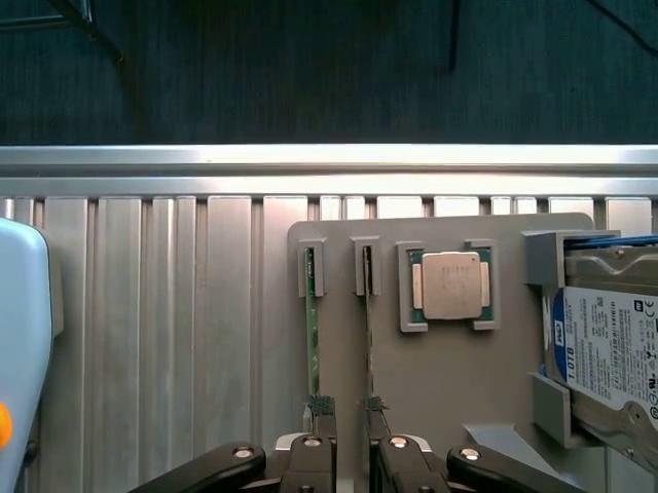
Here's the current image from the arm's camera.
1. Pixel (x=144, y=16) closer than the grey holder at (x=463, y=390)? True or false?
False
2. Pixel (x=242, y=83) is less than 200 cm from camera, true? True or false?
True
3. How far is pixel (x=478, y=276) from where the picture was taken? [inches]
It's 10.2 in away.
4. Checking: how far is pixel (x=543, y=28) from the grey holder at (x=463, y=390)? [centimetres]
~128.2 cm
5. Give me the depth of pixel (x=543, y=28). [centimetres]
About 116.6 cm.
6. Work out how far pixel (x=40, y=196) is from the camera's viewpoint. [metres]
Depth: 0.289 m.
